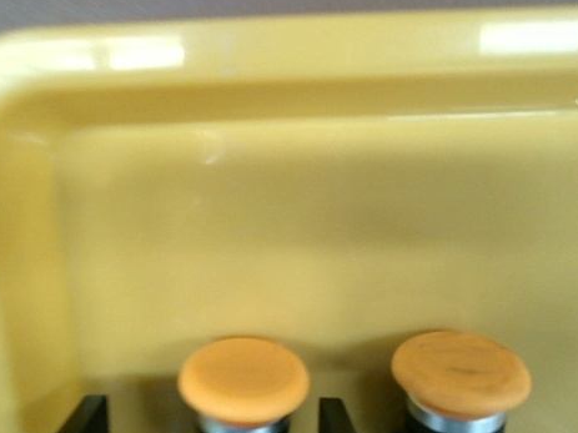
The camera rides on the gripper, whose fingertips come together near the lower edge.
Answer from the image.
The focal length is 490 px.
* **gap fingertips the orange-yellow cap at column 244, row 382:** 2.8 cm
